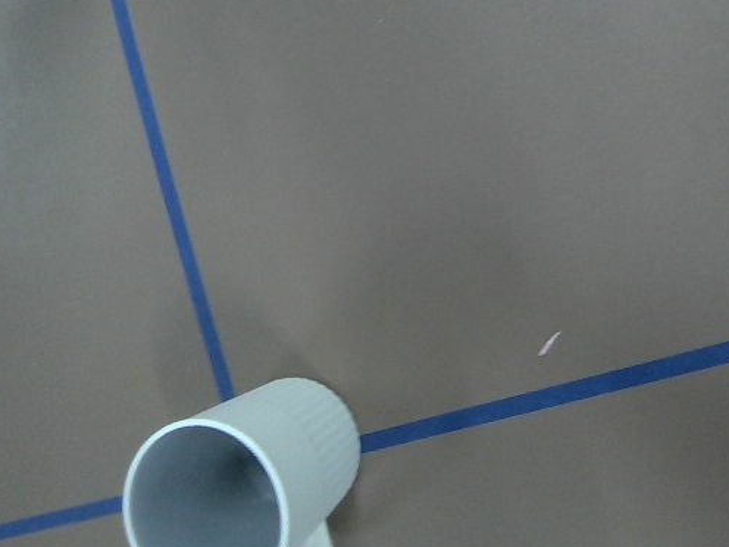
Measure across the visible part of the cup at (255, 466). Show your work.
Real size ≈ 11.8 cm
Endpoints: (130, 466), (357, 466)
Size in the image = 357 − 130 = 227 px
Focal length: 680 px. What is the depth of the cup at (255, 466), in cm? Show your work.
Distance from the camera = focal length × real size / size in the image = 680 × 11.8 / 227 = 35.3 cm
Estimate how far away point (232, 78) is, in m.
0.408
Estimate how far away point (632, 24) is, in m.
0.346
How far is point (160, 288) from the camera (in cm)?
42.1
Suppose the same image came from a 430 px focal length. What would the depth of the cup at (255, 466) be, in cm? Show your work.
Distance from the camera = focal length × real size / size in the image = 430 × 11.8 / 227 = 22.4 cm
